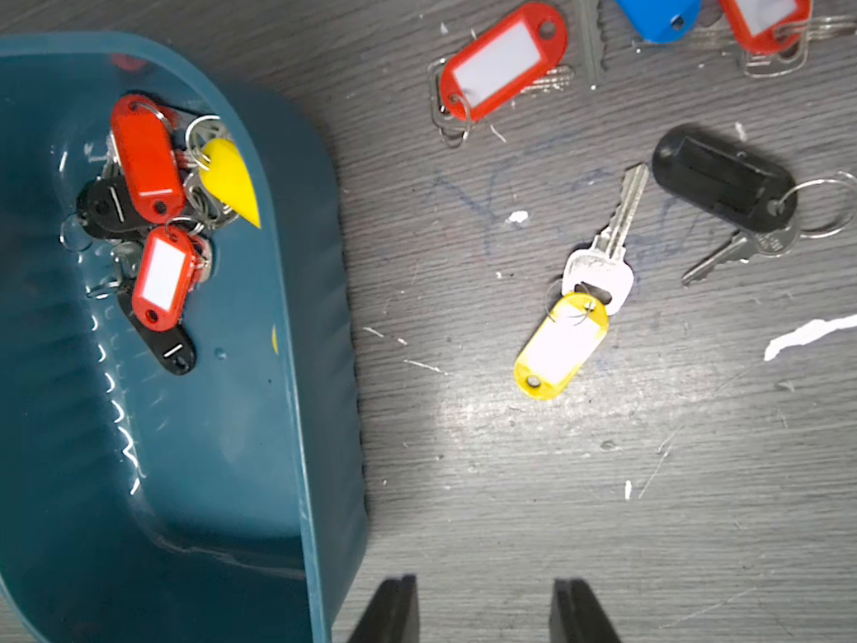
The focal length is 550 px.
Someone sharing the camera's viewpoint is told to glance toward the yellow tag seen at <569, 334>. With 12 o'clock straight ahead, should they glance nearer 3 o'clock or 9 o'clock?
Answer:
3 o'clock
Which side of the black-tagged key seen at <707, 169> is its near side to the gripper, right or left, as the camera sees it?
Answer:
left
From the camera, which is not to the left of the other, the black-tagged key seen at <707, 169> or the yellow tag seen at <569, 334>?
Answer:
the black-tagged key
